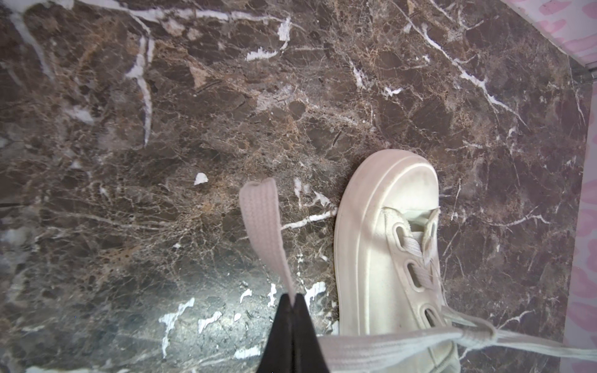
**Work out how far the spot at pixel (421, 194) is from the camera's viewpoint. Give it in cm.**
19.1 centimetres, roughly.

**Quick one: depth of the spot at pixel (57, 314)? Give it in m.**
Roughly 0.139 metres from the viewpoint.

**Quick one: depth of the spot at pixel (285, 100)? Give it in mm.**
191 millimetres from the camera.

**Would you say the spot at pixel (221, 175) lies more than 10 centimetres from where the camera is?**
yes

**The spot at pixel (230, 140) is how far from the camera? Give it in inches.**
Around 6.9 inches.

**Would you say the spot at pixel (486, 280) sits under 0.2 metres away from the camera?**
no

